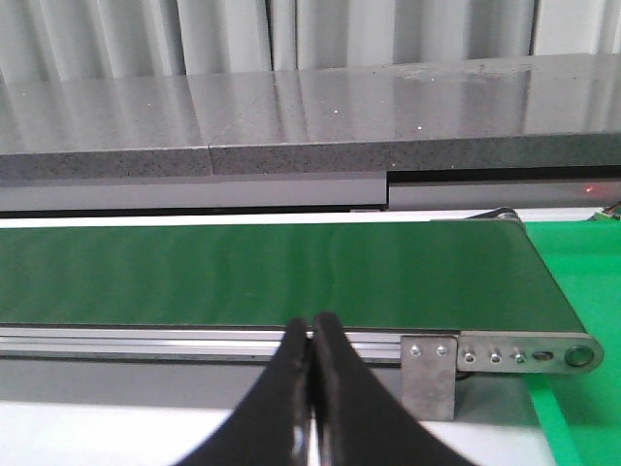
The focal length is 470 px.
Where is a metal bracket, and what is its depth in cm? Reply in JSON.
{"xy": [430, 354], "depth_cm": 28.7}
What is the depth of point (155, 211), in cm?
65.1
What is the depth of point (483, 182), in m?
0.578
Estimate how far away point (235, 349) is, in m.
0.311
